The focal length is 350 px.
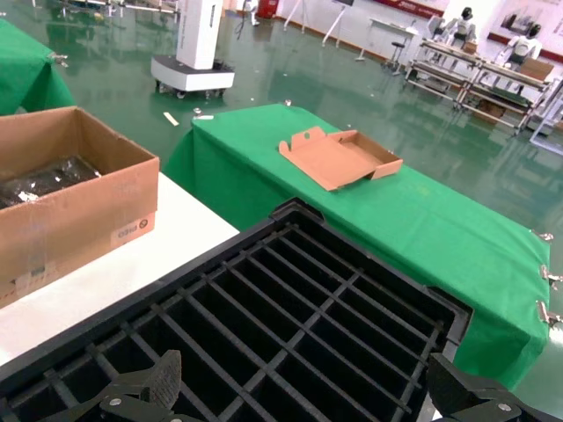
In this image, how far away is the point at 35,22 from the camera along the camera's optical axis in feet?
12.946

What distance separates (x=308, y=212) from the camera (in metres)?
0.605

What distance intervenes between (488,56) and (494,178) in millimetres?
3462

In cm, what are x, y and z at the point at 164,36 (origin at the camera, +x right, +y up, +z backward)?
(-168.7, 250.3, -483.6)

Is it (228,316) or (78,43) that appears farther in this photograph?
(78,43)

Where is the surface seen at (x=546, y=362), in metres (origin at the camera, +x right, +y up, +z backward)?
(1.353, -0.769, -1.750)

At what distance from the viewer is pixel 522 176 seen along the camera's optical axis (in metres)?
4.092

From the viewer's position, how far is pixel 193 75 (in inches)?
119.12

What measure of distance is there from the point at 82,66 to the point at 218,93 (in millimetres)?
1309

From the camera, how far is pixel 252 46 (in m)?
5.751

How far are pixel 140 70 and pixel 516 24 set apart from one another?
5.987 m

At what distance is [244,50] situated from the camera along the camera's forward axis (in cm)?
536.1

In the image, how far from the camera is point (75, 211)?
49.2 cm

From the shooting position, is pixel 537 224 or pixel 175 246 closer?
pixel 175 246

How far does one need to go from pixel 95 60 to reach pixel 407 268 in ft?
12.617

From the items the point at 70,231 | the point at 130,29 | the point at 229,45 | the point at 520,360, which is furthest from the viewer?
the point at 229,45

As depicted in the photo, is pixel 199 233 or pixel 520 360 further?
pixel 520 360

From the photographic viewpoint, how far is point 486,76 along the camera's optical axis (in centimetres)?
571.9

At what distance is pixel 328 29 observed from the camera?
745.8 centimetres

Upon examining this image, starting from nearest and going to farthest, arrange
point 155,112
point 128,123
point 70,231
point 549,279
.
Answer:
point 70,231 < point 549,279 < point 128,123 < point 155,112

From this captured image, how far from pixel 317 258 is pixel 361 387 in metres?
0.218

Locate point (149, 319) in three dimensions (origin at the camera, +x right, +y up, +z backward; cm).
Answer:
(-15.4, -12.3, -39.7)

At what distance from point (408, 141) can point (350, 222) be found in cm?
342.6
